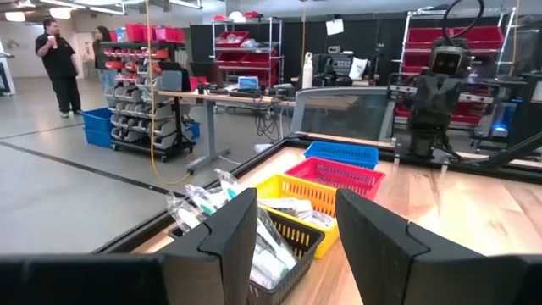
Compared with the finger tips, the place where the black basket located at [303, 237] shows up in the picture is lower.
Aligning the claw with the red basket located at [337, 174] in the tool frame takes 11.5 cm right and 16.6 cm down.
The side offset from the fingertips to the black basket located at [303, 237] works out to 2.6 cm right.
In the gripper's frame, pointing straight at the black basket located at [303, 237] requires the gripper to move down.
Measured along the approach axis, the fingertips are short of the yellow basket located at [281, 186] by 33.9 cm.
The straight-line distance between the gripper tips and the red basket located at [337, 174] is 44.7 cm.
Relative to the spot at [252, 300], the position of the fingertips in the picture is higher.
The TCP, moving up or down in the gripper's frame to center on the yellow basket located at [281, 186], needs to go 16.2 cm down.
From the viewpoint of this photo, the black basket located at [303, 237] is 33.8 cm away.
